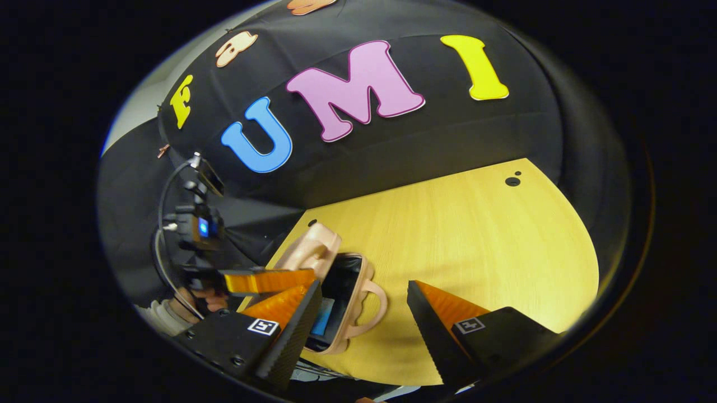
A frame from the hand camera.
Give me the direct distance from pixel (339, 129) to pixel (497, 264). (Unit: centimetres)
Around 63.5 centimetres, point to point.
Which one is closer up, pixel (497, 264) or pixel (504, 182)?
Pixel (497, 264) is the nearer one.
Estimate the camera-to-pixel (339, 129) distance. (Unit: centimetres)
55.1 centimetres from the camera.
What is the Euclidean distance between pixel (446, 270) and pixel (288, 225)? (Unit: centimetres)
About 82.0 centimetres, straight-line.
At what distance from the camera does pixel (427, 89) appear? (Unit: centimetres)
40.2 centimetres, roughly.
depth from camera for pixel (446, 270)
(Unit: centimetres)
The depth is 36.0 centimetres.
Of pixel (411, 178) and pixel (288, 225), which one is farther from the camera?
Pixel (288, 225) sits farther back.
